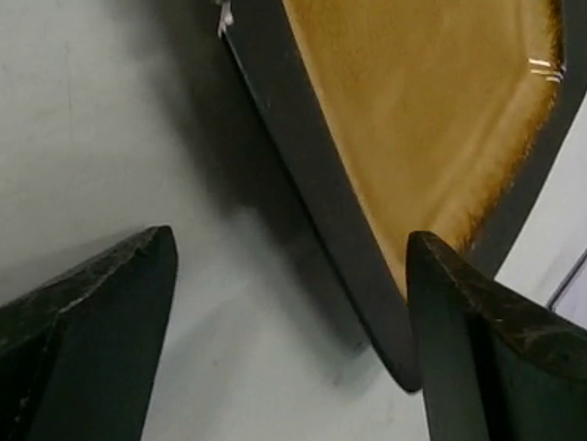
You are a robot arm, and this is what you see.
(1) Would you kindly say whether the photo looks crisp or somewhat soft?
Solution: Somewhat soft and blurry
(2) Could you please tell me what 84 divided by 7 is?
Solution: 12
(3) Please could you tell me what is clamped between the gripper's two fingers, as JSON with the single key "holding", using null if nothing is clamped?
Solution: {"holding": null}
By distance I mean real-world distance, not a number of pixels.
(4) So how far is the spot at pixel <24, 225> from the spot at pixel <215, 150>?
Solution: 2.1 in.
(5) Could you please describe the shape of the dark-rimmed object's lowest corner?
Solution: Pointed, with a slightly rounded tip
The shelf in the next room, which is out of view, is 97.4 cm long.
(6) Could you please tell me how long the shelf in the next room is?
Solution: The shelf in the next room is 97.4 cm long.
